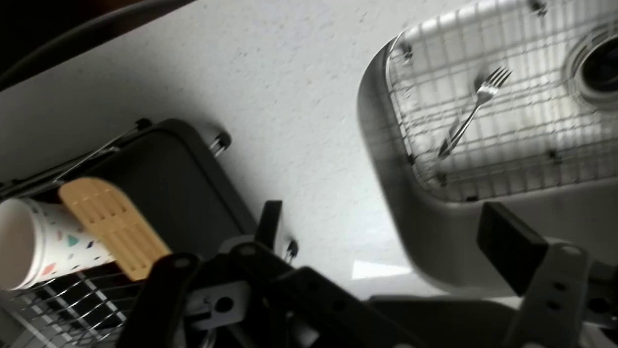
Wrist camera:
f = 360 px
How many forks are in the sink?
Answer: One fork
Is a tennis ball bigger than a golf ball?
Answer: Yes, a tennis ball is bigger than a golf ball.
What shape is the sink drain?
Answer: Round
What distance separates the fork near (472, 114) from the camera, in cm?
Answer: 58 cm.
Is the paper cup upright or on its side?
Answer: The paper cup is lying on its side.
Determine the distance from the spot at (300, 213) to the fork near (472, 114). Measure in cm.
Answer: 32 cm.
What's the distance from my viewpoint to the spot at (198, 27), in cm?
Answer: 40 cm.
